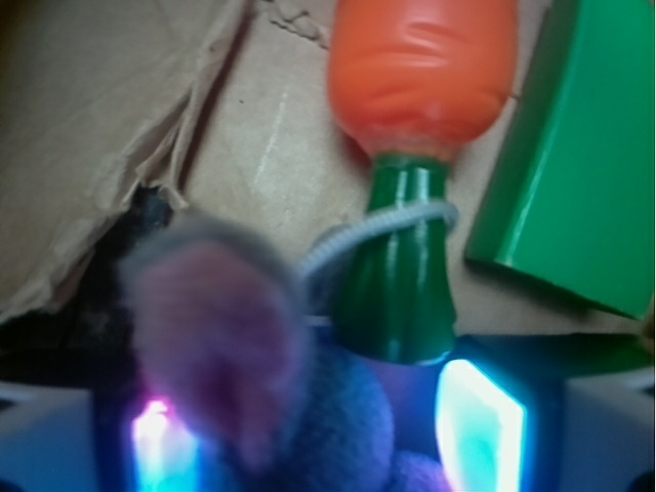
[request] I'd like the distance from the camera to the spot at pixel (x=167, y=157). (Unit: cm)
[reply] About 6.6 centimeters.
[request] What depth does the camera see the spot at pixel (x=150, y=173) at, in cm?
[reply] About 6.4 centimeters.
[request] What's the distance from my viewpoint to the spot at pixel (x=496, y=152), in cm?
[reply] About 6.8 centimeters.
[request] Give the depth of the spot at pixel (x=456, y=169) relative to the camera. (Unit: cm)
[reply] About 6.8 centimeters.
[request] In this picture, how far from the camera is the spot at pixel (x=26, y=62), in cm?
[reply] About 7.5 centimeters.
